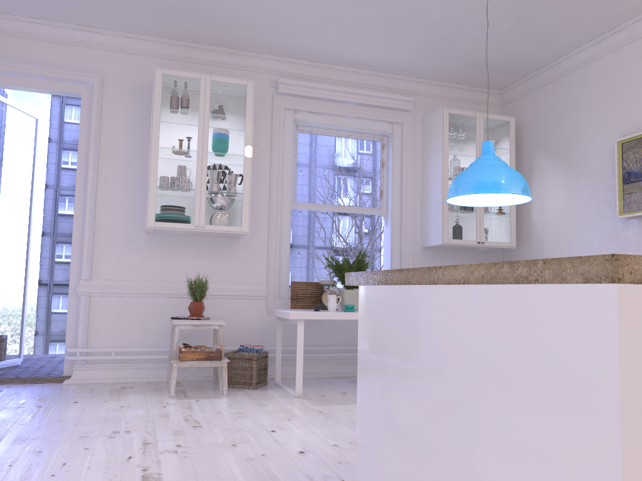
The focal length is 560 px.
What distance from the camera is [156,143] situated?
442 cm

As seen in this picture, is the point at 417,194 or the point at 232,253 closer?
the point at 232,253

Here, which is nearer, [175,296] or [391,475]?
[391,475]

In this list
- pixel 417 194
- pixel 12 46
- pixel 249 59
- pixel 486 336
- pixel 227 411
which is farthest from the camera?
pixel 417 194

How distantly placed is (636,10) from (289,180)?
10.1 ft

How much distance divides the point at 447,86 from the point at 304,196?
6.24 ft

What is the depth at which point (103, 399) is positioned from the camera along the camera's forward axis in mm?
3802

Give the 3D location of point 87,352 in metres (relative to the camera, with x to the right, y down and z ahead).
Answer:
(-1.87, 0.90, 4.45)

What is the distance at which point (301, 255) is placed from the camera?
8.61m

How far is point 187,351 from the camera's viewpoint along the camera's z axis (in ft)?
13.1

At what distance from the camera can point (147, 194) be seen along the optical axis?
4.72m

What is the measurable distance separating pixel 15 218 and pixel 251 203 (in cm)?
222

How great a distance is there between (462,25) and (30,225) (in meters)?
4.33

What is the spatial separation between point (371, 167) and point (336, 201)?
53cm

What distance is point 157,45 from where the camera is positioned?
15.9ft

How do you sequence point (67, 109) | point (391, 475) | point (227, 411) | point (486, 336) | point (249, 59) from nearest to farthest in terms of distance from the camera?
point (486, 336)
point (391, 475)
point (227, 411)
point (249, 59)
point (67, 109)

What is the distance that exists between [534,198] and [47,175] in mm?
6218

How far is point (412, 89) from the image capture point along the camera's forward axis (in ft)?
18.4

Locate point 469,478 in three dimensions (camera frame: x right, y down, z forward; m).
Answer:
(0.31, 0.50, 1.17)

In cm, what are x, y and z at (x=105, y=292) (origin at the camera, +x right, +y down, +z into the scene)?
(-177, 42, 457)

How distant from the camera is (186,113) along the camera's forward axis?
4.51 m

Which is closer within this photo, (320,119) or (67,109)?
(320,119)

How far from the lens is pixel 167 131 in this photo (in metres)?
4.45
